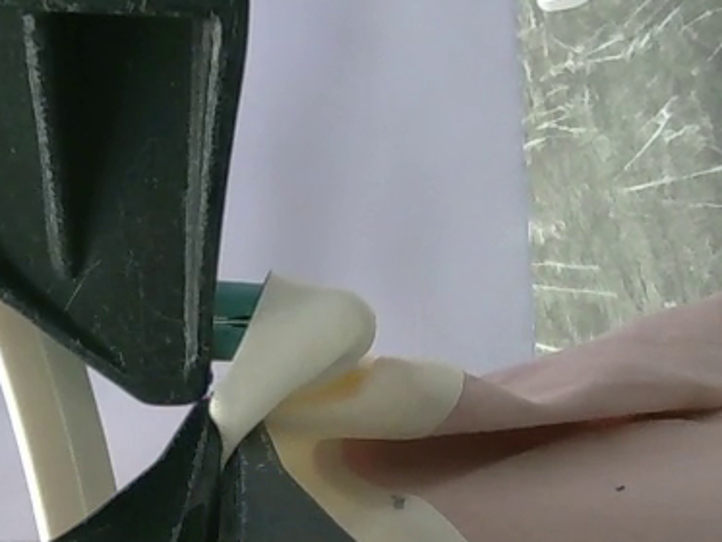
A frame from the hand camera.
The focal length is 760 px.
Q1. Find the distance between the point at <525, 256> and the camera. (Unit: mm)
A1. I'd say 621 millimetres.

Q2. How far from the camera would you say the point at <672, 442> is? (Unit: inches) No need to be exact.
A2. About 11 inches.

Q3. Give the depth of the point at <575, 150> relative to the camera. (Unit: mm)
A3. It's roughly 579 millimetres from the lens.

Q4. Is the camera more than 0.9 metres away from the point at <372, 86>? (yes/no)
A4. No

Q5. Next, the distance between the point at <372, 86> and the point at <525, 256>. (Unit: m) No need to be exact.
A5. roughly 0.18 metres

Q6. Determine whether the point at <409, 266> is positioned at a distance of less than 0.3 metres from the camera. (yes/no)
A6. No

